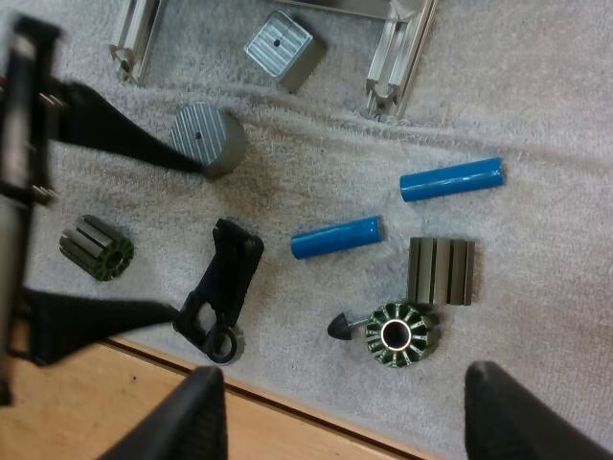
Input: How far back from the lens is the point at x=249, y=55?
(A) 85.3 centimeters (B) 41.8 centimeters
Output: B
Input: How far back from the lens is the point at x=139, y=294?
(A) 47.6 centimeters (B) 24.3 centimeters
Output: A
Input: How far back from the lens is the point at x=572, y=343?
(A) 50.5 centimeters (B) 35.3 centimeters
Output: B
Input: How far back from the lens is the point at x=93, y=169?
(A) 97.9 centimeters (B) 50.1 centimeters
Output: B
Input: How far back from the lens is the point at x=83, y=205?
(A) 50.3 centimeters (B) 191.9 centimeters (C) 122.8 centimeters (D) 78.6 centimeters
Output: A
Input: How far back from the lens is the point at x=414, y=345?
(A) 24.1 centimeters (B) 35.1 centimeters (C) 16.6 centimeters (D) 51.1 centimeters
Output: B
